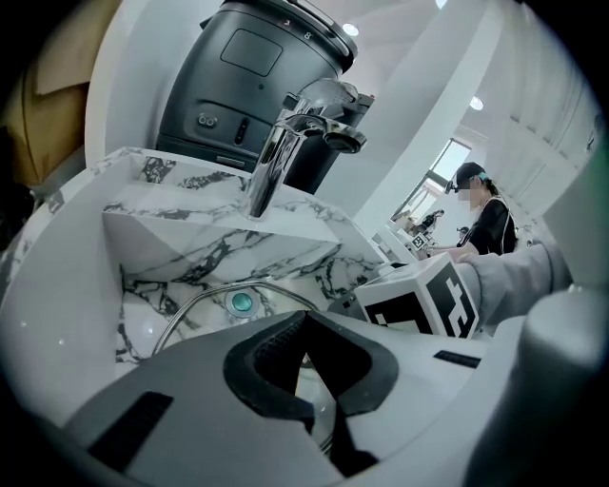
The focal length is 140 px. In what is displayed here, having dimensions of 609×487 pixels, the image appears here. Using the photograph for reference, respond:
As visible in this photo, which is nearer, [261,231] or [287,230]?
[261,231]

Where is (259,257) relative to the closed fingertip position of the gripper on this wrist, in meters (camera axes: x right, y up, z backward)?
(-0.080, 0.028, -0.121)

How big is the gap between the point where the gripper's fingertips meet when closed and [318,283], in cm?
26.4

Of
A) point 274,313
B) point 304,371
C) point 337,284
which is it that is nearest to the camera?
point 304,371

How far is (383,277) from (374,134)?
523 millimetres

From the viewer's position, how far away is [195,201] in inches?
6.61

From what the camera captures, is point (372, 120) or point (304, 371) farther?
point (372, 120)

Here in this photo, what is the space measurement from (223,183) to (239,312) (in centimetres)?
21.2

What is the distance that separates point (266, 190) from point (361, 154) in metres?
0.436

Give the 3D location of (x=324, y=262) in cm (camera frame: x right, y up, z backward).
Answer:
(5.3, -5.2, -34.2)

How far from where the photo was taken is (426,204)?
374.3 cm

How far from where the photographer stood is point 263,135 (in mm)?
428

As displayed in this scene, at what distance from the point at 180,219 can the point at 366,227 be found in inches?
21.29

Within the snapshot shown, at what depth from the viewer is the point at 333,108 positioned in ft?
2.253

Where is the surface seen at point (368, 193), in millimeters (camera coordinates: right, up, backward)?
(206, 151, -415)

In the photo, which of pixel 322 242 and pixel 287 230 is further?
pixel 322 242

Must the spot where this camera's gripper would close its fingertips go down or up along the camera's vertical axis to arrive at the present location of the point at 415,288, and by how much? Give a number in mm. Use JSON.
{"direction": "up", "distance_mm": 27}

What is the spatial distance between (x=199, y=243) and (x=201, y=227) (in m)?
0.026

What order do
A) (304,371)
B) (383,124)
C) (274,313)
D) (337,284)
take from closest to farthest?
(304,371) → (274,313) → (337,284) → (383,124)

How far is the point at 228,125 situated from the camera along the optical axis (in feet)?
1.163

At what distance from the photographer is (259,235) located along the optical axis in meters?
0.198

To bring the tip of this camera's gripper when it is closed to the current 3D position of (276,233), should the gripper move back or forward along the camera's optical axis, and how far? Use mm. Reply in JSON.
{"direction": "forward", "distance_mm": 100}

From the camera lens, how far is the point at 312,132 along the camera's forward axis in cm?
14.0

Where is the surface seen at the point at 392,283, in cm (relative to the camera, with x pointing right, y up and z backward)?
(5.8, -2.7, -8.2)

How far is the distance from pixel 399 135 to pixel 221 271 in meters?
0.582

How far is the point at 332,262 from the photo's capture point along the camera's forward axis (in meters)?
0.338

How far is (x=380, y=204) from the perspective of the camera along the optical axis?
451 mm
